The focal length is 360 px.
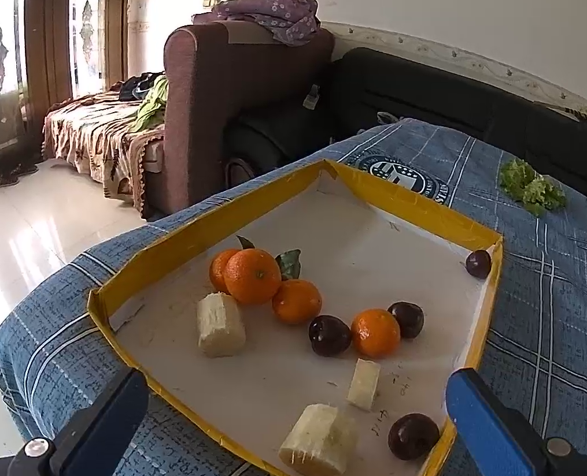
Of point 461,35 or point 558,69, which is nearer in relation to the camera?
point 558,69

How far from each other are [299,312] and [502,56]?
178.0 centimetres

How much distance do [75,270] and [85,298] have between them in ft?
0.13

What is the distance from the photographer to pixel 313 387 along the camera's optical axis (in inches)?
8.14

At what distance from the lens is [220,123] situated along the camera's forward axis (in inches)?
54.62

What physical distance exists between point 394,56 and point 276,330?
1.74 metres

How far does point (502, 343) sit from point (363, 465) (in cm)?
17.1

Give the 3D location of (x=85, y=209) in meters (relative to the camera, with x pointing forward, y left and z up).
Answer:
(1.690, 1.125, 0.171)

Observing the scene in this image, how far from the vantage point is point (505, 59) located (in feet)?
4.43

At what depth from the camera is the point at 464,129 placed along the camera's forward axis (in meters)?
1.41

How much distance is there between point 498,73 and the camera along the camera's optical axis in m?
1.39

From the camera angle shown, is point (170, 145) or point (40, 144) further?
point (40, 144)

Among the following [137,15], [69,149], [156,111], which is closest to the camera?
[156,111]

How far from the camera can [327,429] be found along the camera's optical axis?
15.0 cm

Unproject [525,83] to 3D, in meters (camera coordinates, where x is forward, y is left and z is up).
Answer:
(1.329, -1.107, 0.772)

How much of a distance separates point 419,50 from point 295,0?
2.290 ft

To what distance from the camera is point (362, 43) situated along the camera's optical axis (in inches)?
67.62

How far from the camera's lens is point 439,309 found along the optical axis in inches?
11.00

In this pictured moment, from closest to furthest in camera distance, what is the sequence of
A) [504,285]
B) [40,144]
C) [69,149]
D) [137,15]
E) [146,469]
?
[146,469], [504,285], [69,149], [40,144], [137,15]

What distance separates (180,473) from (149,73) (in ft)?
8.77

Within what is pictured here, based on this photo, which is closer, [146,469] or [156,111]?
[146,469]

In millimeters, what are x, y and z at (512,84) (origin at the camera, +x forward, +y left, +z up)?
(1373, -1048, 769)

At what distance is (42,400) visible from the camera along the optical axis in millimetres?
166
